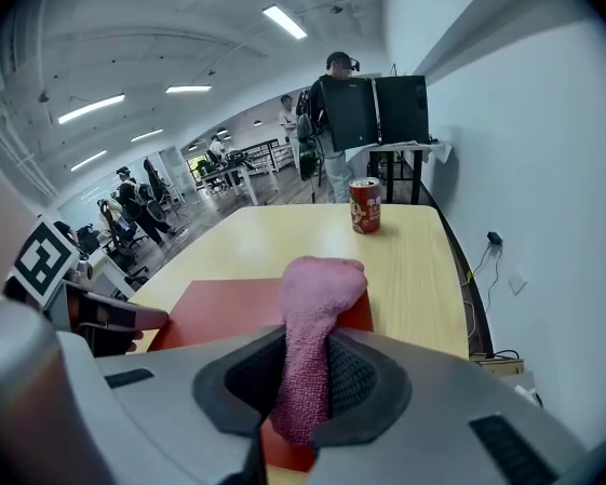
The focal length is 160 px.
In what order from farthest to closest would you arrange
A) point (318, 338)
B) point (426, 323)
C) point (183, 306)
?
1. point (183, 306)
2. point (426, 323)
3. point (318, 338)

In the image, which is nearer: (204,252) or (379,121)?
(204,252)

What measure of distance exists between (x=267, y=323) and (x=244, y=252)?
0.21m

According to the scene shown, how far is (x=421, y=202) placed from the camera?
65.18 inches

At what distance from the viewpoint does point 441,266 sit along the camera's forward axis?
0.18m

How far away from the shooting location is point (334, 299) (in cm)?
10.0

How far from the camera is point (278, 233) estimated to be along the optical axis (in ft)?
1.15

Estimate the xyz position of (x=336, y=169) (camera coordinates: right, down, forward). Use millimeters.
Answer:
(286, -635, 1310)

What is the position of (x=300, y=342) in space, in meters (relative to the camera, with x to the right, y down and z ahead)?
(-0.001, 0.058, 0.085)

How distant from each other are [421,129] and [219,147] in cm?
427.3

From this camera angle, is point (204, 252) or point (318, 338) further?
point (204, 252)

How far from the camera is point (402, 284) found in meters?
0.18

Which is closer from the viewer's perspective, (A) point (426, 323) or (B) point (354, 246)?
(A) point (426, 323)

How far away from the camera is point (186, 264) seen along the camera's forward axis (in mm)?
351

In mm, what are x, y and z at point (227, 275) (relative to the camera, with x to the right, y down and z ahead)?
(-136, 60, 275)

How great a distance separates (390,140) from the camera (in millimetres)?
984

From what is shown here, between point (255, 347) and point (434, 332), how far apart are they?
0.545 feet

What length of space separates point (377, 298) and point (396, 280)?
1.49 inches

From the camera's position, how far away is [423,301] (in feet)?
0.49

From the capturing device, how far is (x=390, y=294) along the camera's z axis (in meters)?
0.17

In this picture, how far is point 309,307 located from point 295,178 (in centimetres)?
397.2

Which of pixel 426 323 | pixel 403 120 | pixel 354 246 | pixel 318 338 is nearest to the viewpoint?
pixel 318 338

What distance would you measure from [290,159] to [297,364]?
5.84 m
